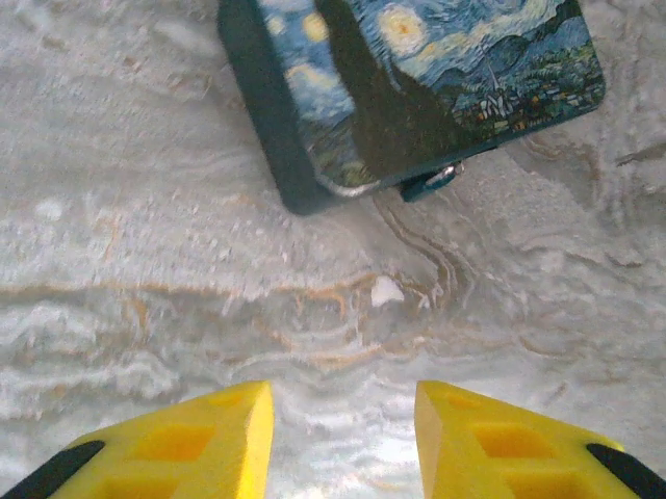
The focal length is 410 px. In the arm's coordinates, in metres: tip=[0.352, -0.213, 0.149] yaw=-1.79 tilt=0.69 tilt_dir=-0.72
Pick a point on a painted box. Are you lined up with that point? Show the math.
Painted box: pixel (437, 84)
Spot straight below the gripper: (247, 345)
Offset right in the picture: about 0.068 m
Offset up in the picture: about 0.119 m
Picture right, in the arm's axes = (cos(yaw), sin(yaw)) = (cos(-1.79), sin(-1.79)) = (-0.217, -0.976)
Picture up, in the arm's axes = (-sin(yaw), cos(yaw)) = (0.976, -0.217)
Move = offset right * picture right + offset up * picture up = 0.068 * (-0.217, -0.976) + 0.119 * (0.976, -0.217) = (0.101, -0.092) m
New position = tip + move = (0.352, -0.213) + (0.101, -0.092) = (0.453, -0.305) m
Length of the move = sqrt(0.101^2 + (-0.092)^2) = 0.137 m
Lined up (within 0.02 m)? 0.137 >= 0.02, so no
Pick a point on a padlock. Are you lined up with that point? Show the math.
Padlock: pixel (431, 182)
Spot straight below the gripper: (247, 345)
Offset right in the picture: about 0.095 m
Offset up in the picture: about 0.090 m
Picture right, in the arm's axes = (cos(yaw), sin(yaw)) = (cos(-1.79), sin(-1.79)) = (-0.217, -0.976)
Picture up, in the arm's axes = (-sin(yaw), cos(yaw)) = (0.976, -0.217)
Move = offset right * picture right + offset up * picture up = 0.095 * (-0.217, -0.976) + 0.090 * (0.976, -0.217) = (0.067, -0.112) m
New position = tip + move = (0.352, -0.213) + (0.067, -0.112) = (0.419, -0.325) m
Length of the move = sqrt(0.067^2 + (-0.112)^2) = 0.131 m
Lined up (within 0.02 m)? 0.131 >= 0.02, so no
